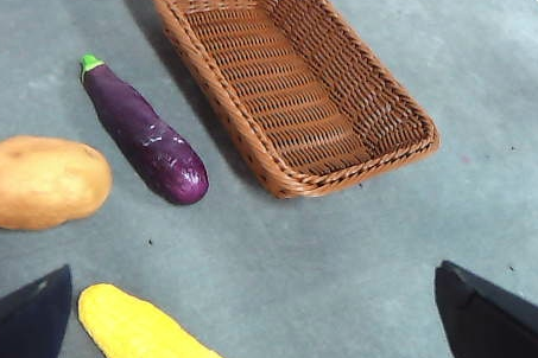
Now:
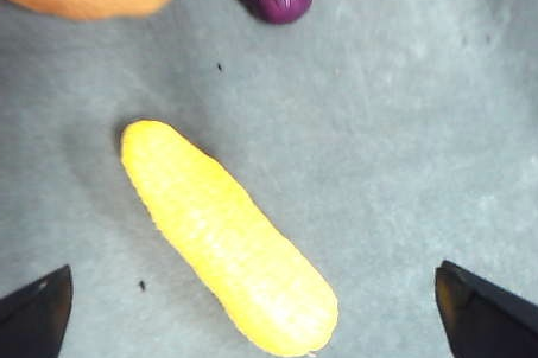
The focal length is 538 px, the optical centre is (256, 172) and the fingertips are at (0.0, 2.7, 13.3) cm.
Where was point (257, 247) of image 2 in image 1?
[187, 357]
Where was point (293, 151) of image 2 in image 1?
[218, 292]
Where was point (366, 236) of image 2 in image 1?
[292, 349]
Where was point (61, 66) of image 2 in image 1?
[31, 264]
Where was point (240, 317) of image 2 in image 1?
out of view
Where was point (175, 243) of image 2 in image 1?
out of view
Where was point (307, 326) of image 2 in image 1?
out of view
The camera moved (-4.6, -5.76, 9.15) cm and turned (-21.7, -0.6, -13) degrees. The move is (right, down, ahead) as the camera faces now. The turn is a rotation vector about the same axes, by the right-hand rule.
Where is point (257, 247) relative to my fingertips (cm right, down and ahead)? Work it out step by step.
Same point in image 1: (187, 357)
Lens distortion: small
Without the rotation = (187, 357) rotated by (21.7, 0.6, 13) degrees = (181, 130)
Disparity in y = 130 - 247 = -117 px
Pixels from centre = 130 - 172 = -42 px
Depth = (focal length * move down - pixels from centre * move ahead) / disparity = (538 * (-5.76) - (-42) * 9.15) / (-117) = (-3098.88 - (-384.3)) / (-117) = -2714.58 / (-117) = 23.2 cm
Right of the camera = (x - centre x) * depth / focal length = (257 - 256) * 23.2 / 538 = 0.0 cm
Down from the camera = (y - centre y) * depth / focal length = (247 - 172) * 23.2 / 538 = 3.2 cm
From the fingertips = (right, down, depth) - fingertips = (0.0, 3.2, 23.2) - (0.0, 2.7, 13.3) = (0.0, 0.5, 9.9) cm
Between the fingers? no
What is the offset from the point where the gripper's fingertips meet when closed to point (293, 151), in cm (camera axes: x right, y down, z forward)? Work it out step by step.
Same point in image 1: (218, 292)
Lens distortion: small
Without the rotation = (218, 292) rotated by (21.7, 0.6, 13) degrees = (221, 76)
Disparity in y = 76 - 151 = -75 px
Pixels from centre = 76 - 172 = -96 px
Depth = (focal length * move down - pixels from centre * move ahead) / disparity = (538 * (-5.76) - (-96) * 9.15) / (-75) = (-3098.88 - (-878.4)) / (-75) = -2220.48 / (-75) = 29.6 cm
Right of the camera = (x - centre x) * depth / focal length = (293 - 256) * 29.6 / 538 = 2.0 cm
Down from the camera = (y - centre y) * depth / focal length = (151 - 172) * 29.6 / 538 = -1.2 cm
From the fingertips = (right, down, depth) - fingertips = (2.0, -1.2, 29.6) - (0.0, 2.7, 13.3) = (2.0, -3.9, 16.3) cm
Between the fingers? no
